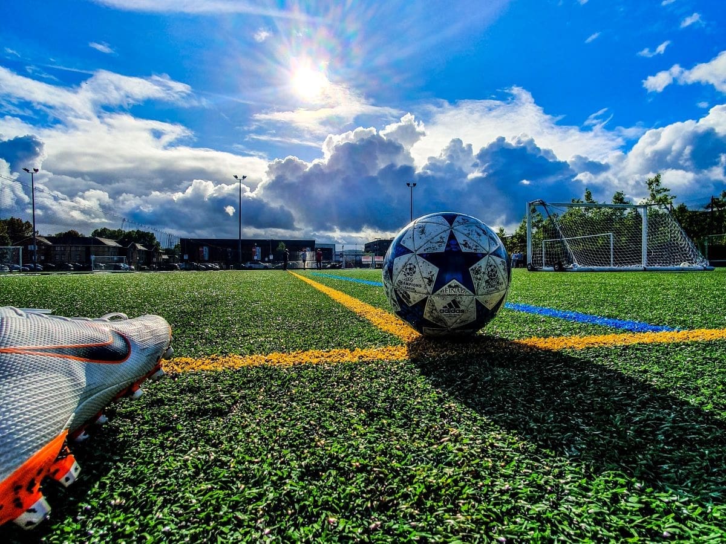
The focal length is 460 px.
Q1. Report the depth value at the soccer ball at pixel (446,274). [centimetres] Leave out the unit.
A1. 77.7

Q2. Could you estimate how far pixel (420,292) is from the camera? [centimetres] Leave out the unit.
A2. 78.8

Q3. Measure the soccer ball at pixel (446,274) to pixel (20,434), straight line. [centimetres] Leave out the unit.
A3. 59.3

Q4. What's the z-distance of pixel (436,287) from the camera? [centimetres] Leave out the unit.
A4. 77.8

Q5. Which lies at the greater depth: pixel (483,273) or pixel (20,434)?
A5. pixel (483,273)

